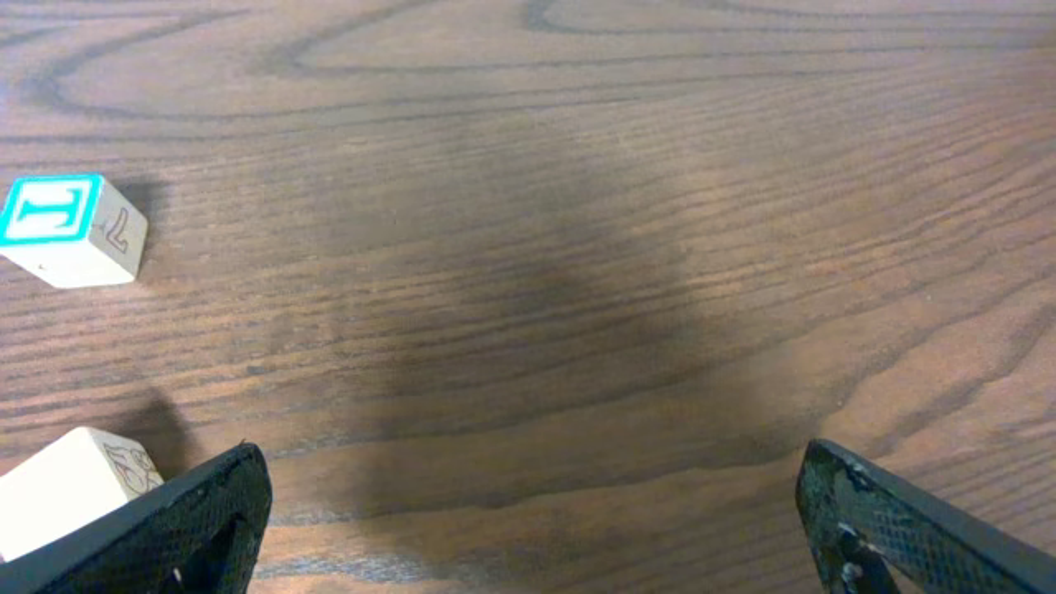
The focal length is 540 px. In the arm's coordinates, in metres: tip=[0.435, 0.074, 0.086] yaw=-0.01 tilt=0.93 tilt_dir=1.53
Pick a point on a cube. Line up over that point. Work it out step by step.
Cube: at (71, 223)
Spot straight below the gripper: (511, 536)
Offset right in the picture: about -0.155 m
Offset up in the picture: about 0.093 m
Picture right, in the arm's axes = (cos(yaw), sin(yaw)) = (cos(-0.01), sin(-0.01)) = (1.000, -0.010)
Picture up, in the arm's axes = (-sin(yaw), cos(yaw)) = (0.010, 1.000)
Move = offset right * picture right + offset up * picture up = -0.155 * (1.000, -0.010) + 0.093 * (0.010, 1.000) = (-0.154, 0.095) m
Goal = tip + move = (0.435, 0.074) + (-0.154, 0.095) = (0.281, 0.169) m
Distance to move = sqrt((-0.154)^2 + 0.095^2) = 0.181 m
Lined up before the move (within 0.02 m)? 0.181 >= 0.02, so no
